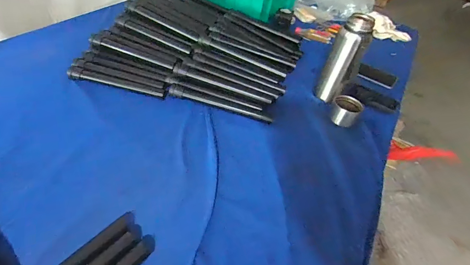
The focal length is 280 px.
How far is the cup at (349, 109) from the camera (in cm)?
66.6
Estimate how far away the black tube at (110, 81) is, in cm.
68.5
